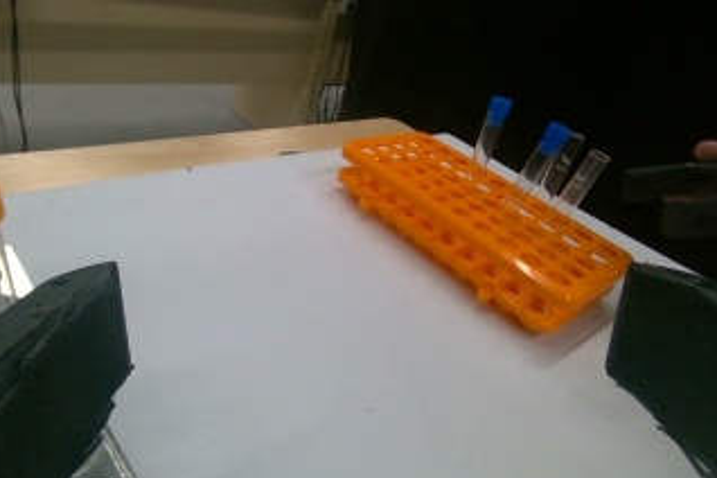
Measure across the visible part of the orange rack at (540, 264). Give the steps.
Actual size ≈ 24.0 cm
Edge pixels: (346, 147), (593, 300)
Apparent size = √((593 - 346)² + (300 - 147)²) = 291 px
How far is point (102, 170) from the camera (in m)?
0.453
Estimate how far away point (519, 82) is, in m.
1.205
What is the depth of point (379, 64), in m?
1.456
